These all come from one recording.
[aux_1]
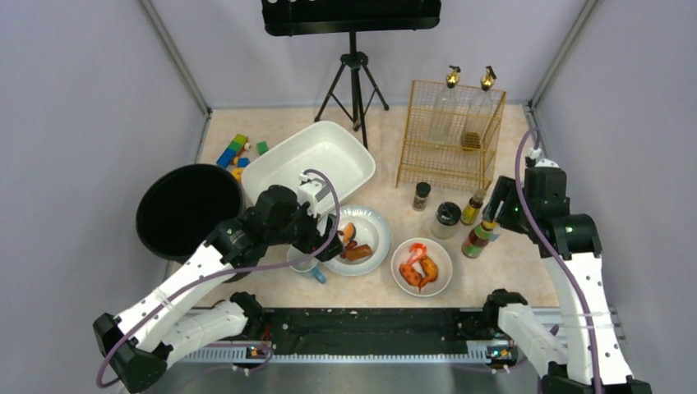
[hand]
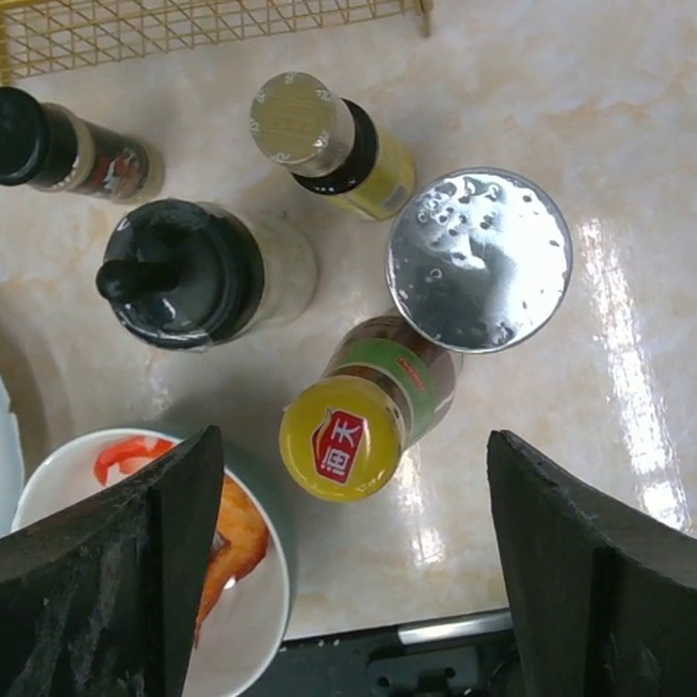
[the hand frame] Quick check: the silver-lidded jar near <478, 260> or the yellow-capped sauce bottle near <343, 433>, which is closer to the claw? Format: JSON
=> {"answer": "yellow-capped sauce bottle"}
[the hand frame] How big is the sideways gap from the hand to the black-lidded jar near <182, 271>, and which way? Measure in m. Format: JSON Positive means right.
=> {"right_m": -0.070}
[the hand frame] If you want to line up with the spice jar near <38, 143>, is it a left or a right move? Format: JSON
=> {"answer": "left"}
